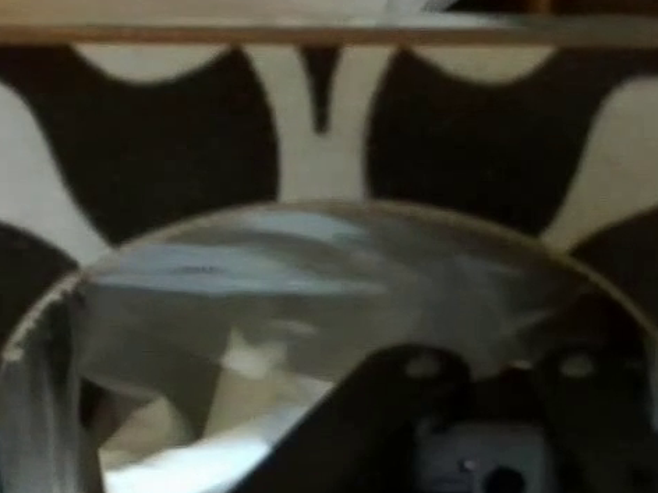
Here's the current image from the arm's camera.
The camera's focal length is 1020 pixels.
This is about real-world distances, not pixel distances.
The estimated distance from the spot at pixel column 173, row 84 to the spot at pixel column 364, row 81 is 0.9 inches.
The 3D distance between the spot at pixel column 391, row 184 and the spot at pixel column 74, row 187 comes to 1.5 inches.
A straight line from the spot at pixel column 544, row 92 to the spot at pixel column 579, row 396 would be 1.5 inches long.
The range from the camera to the spot at pixel column 544, row 92 is 4.8 inches.
